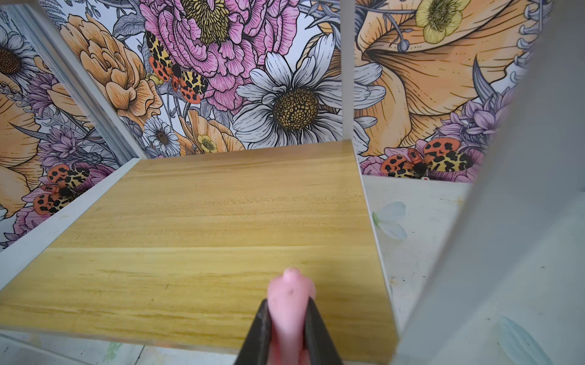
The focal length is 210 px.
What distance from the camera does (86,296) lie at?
147mm

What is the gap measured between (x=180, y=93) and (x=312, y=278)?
1.794ft

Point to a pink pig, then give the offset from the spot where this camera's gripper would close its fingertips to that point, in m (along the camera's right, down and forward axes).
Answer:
(289,284), offset (0.002, -0.014, -0.007)

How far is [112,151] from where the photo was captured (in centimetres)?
69.0

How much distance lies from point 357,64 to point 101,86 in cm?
69.3

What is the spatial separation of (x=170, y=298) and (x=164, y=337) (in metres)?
0.02

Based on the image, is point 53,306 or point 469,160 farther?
point 469,160

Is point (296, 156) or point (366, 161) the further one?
point (366, 161)

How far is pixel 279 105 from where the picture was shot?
43.7cm

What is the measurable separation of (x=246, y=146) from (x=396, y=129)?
1.140 feet

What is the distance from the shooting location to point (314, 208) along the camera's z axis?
0.557 ft

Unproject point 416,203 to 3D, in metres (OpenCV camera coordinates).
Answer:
(0.230, 0.019, 0.362)

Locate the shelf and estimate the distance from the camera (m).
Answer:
(205, 221), 0.181 m

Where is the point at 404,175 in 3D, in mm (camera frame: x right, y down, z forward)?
(254, -34, 441)

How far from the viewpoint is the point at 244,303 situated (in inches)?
4.90

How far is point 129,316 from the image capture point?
0.430ft

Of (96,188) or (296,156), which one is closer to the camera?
(296,156)

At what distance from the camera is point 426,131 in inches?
14.67

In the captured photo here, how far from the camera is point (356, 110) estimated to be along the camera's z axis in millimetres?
390
